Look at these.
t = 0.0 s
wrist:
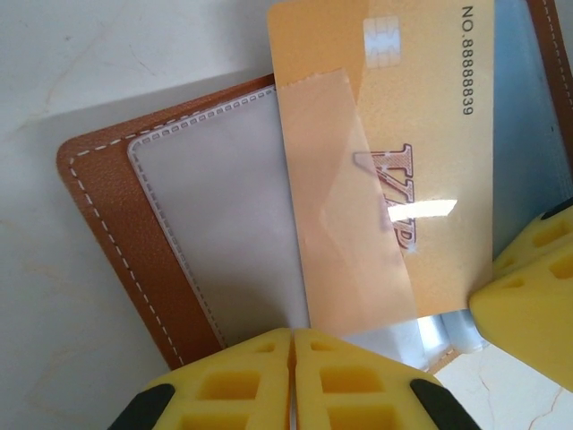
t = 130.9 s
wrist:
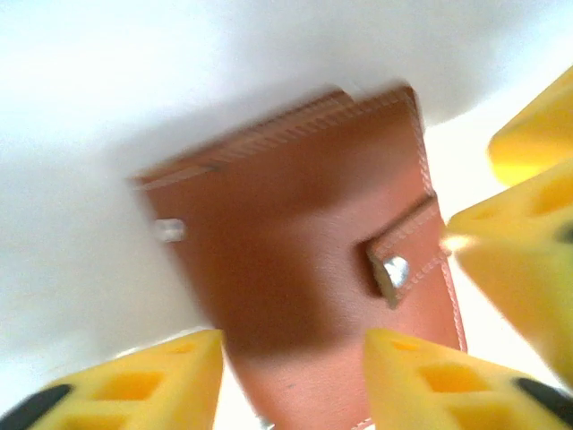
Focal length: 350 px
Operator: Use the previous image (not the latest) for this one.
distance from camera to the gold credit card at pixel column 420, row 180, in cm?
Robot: About 8.9 centimeters.
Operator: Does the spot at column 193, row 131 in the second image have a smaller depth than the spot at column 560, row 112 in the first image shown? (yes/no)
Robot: Yes.
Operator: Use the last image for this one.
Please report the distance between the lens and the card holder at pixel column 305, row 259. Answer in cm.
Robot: About 11.1 centimeters.
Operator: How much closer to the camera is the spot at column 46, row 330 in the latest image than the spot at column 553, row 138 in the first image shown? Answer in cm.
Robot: 3.0 centimeters.
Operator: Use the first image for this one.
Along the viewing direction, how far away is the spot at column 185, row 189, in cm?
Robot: About 8.7 centimeters.
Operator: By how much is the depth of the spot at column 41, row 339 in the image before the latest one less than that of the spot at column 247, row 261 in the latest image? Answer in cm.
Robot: 2.7 centimeters.
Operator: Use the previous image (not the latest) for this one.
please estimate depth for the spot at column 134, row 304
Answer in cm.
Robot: About 8.5 centimeters.
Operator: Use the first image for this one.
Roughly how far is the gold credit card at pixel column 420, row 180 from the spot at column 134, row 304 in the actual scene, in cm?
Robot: About 7.7 centimeters.
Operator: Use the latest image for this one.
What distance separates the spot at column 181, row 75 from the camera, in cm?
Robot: About 10.1 centimeters.
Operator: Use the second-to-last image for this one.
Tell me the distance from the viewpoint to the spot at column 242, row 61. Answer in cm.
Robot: About 9.3 centimeters.
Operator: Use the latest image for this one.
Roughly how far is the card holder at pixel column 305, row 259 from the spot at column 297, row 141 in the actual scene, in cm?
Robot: About 3.7 centimeters.
